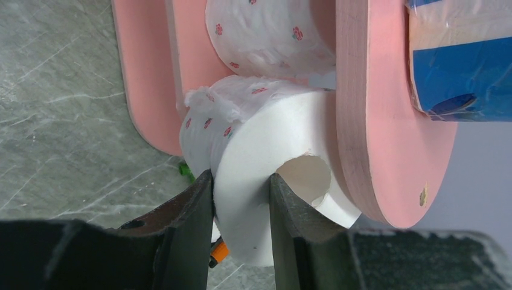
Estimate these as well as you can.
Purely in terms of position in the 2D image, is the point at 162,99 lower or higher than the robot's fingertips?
higher
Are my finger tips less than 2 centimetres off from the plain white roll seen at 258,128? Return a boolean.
false
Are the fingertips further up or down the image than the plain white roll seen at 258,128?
down
